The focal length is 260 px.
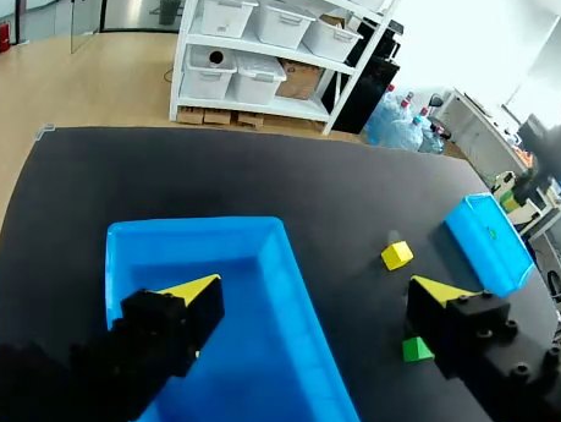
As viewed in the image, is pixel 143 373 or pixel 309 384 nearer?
pixel 143 373

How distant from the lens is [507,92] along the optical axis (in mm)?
2223

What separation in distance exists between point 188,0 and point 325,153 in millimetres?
1138

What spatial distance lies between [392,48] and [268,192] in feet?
5.469

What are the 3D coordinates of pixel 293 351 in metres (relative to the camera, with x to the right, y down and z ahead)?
(0.009, 0.145, 0.236)

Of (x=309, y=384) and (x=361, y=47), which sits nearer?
(x=309, y=384)

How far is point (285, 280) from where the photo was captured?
24.5cm

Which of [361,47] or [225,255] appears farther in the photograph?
[361,47]

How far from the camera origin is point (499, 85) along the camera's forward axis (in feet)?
7.003

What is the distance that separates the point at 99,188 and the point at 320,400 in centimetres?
35.4

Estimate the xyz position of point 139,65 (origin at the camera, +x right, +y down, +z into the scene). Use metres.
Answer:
(-1.193, -1.122, 1.620)

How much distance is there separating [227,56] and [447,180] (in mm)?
1284

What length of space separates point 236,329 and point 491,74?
141.60 inches

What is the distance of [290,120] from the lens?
1.781 metres

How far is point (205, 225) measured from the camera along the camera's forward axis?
0.771 ft

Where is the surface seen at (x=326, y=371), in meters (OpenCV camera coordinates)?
(0.034, 0.138, 0.187)

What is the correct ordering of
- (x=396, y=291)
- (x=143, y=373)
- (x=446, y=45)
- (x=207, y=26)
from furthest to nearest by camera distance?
(x=446, y=45) → (x=207, y=26) → (x=396, y=291) → (x=143, y=373)

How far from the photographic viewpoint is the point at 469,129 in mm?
2339

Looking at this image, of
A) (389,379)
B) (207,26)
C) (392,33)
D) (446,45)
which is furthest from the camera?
(446,45)

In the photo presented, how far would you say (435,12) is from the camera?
146.6 cm

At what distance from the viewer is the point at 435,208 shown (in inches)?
19.16

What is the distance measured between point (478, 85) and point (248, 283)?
134.42 inches

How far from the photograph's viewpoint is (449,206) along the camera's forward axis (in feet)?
1.689
